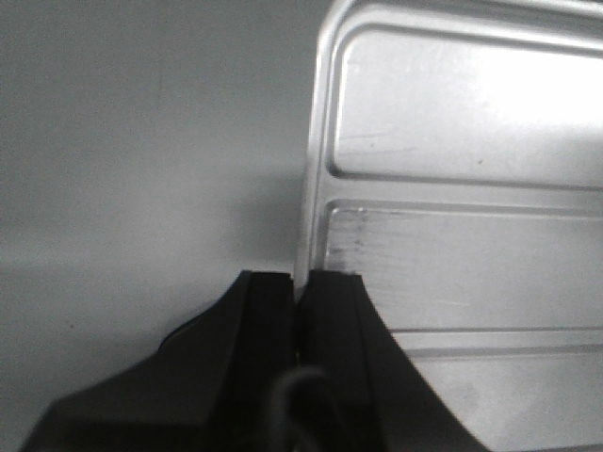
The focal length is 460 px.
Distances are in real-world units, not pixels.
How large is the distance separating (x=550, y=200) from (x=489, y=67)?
1.92 inches

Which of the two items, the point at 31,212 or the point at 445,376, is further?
the point at 31,212

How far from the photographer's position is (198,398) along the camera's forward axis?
62mm

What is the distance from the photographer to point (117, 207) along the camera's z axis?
3.141 ft

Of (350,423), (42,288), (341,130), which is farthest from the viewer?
(42,288)

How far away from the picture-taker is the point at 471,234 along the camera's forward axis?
149 mm

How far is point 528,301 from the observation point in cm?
15.8

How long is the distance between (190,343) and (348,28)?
9.0 centimetres

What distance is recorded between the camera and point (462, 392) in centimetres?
16.1

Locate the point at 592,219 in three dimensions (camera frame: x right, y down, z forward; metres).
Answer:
(0.100, 0.005, 0.156)

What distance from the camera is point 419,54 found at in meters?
0.131

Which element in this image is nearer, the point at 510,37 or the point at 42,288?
the point at 510,37

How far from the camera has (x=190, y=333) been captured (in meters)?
0.084

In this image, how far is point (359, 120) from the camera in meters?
0.133

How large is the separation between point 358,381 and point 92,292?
987 mm

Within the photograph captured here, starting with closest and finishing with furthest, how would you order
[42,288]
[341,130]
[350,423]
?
1. [350,423]
2. [341,130]
3. [42,288]

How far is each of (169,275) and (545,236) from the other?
0.899 m

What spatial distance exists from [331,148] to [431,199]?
0.037 metres

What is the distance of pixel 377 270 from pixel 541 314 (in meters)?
0.063

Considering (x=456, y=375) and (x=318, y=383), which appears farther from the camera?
(x=456, y=375)

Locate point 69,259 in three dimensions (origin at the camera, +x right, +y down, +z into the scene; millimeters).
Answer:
(-451, 110, 947)

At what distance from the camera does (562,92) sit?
0.143 m

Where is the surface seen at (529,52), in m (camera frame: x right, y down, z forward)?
(0.070, -0.045, 0.137)
